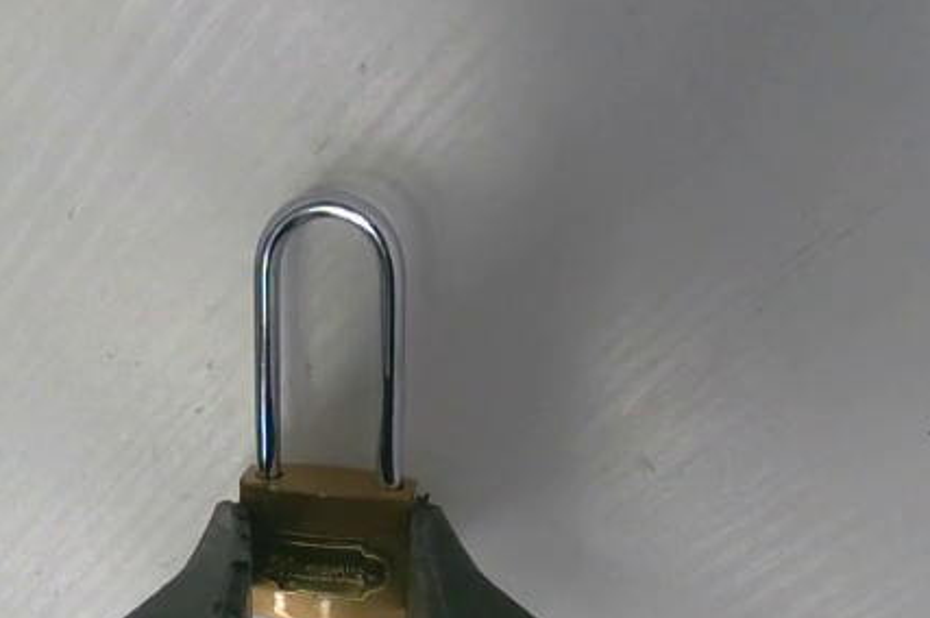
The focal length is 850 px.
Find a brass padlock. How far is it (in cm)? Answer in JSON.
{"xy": [332, 525], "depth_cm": 14.4}
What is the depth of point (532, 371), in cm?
14.1
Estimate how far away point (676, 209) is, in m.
0.127
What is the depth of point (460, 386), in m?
0.144
